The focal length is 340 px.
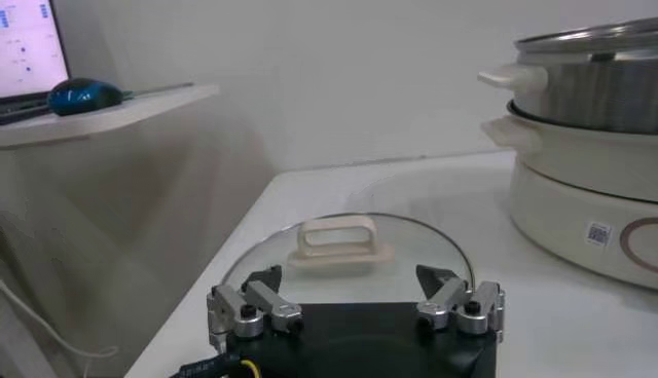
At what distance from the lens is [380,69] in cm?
65.7

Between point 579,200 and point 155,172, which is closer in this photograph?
point 579,200

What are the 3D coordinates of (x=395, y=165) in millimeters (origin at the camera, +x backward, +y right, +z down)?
(-693, 129, -54)

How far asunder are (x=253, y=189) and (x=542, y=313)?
62.0 centimetres

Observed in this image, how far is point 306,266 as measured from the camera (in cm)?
37.0

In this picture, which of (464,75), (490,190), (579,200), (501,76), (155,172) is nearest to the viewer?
(579,200)

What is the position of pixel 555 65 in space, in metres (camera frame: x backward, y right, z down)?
(-0.299, 0.200, -0.114)

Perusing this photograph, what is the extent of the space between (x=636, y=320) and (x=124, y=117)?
1.715 ft

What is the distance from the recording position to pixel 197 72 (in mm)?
694

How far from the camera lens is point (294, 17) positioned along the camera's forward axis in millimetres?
636

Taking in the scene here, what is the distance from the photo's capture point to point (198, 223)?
32.77 inches

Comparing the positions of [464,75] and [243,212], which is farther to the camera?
[243,212]

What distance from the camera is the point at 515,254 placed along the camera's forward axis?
379mm

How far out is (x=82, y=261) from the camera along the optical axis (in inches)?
36.02

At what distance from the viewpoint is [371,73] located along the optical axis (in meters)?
0.66

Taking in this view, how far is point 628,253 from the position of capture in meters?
0.29

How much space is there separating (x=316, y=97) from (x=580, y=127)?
0.49m

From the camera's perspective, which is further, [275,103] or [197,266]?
[197,266]

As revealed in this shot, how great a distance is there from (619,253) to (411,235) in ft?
0.69

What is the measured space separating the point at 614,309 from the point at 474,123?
0.46m

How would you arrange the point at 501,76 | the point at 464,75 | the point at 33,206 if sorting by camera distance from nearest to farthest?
the point at 501,76
the point at 464,75
the point at 33,206

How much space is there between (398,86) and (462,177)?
0.717 ft

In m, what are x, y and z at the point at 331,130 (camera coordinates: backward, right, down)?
(-0.714, -0.001, -0.129)
